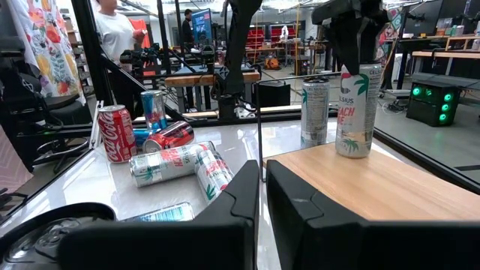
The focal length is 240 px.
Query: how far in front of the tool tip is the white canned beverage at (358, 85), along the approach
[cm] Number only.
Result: 27.7
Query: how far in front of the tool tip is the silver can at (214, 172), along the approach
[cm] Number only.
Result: 22.4
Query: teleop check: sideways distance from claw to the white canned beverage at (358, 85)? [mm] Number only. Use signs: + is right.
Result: +173
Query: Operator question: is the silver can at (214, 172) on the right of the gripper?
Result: no
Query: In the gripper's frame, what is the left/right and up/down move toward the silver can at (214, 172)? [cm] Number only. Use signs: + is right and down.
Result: [-4.7, +12.4]
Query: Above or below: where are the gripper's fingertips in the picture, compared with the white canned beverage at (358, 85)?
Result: below
